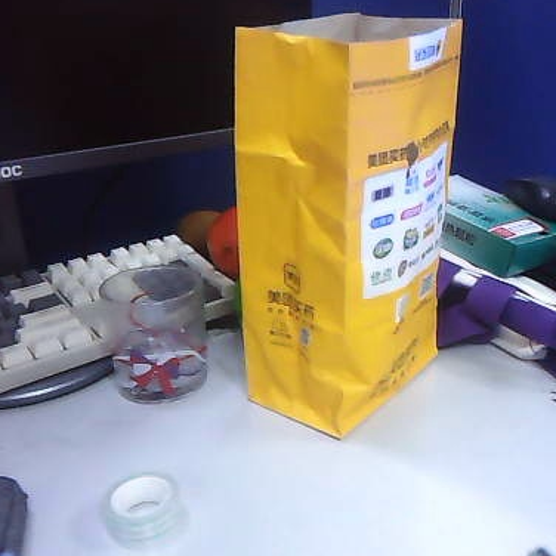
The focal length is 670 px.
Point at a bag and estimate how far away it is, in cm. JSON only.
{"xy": [343, 226], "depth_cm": 41.8}
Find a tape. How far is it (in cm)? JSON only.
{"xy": [144, 506], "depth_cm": 42.9}
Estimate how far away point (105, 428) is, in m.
0.51
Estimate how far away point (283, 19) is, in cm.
63.8
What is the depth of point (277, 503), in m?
0.43
